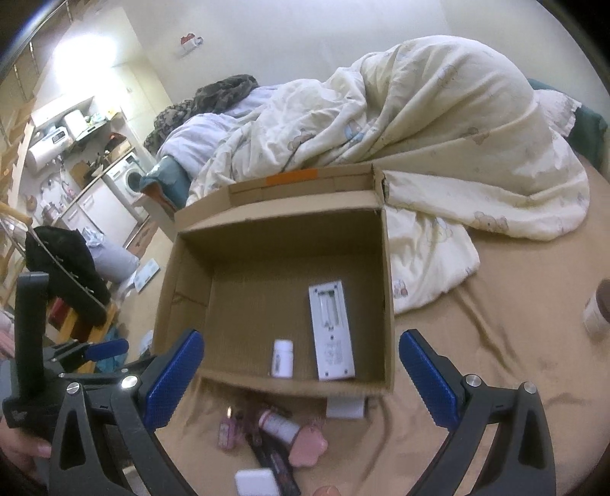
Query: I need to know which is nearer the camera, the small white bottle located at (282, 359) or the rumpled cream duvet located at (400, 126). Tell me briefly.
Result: Closer: the small white bottle
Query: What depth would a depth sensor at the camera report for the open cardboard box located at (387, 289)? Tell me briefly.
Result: Looks like 8.0 inches.
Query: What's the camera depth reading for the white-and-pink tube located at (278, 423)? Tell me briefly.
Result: Roughly 8.9 inches.
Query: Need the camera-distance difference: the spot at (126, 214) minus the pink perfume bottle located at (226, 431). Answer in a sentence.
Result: The spot at (126, 214) is 74.9 inches farther back.
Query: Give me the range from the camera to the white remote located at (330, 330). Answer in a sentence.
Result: It's 10.9 inches away.
